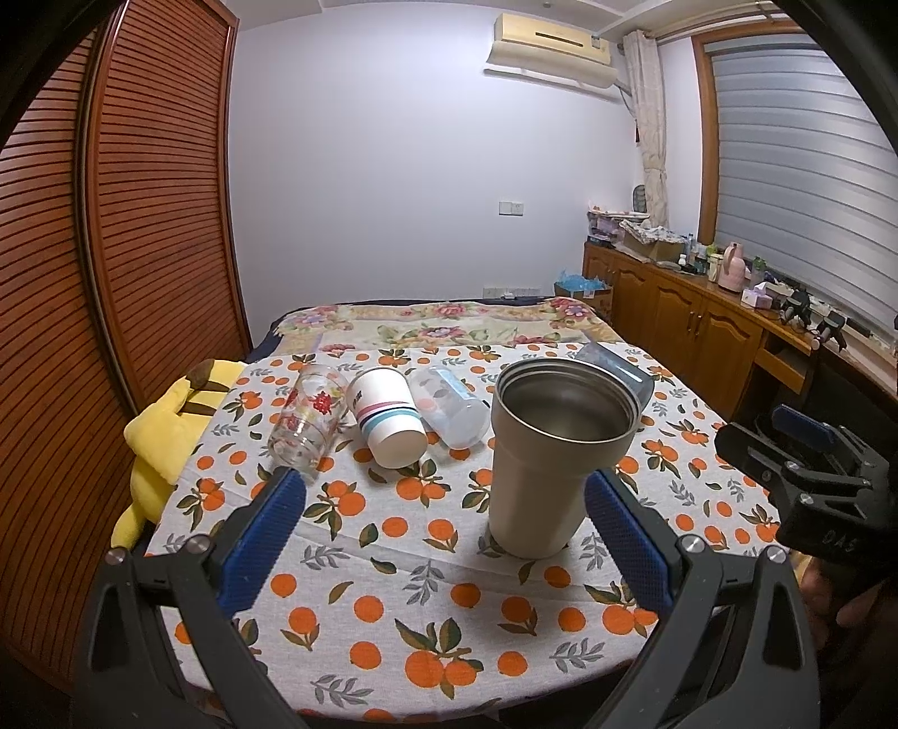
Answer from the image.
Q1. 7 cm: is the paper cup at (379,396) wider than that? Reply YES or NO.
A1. NO

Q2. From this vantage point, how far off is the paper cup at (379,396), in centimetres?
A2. 31.9 cm

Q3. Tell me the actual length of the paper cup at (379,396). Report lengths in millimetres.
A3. 100 mm

